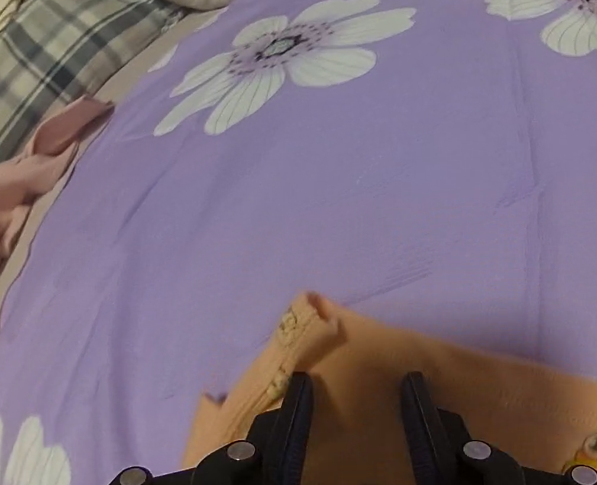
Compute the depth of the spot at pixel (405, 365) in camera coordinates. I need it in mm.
116 mm

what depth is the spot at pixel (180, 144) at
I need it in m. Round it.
0.28 m

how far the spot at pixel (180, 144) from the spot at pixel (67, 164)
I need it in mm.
225 mm

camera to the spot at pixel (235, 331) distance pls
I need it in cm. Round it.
16 cm

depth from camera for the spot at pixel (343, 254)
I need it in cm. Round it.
16 cm

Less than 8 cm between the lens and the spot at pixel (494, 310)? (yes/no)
no

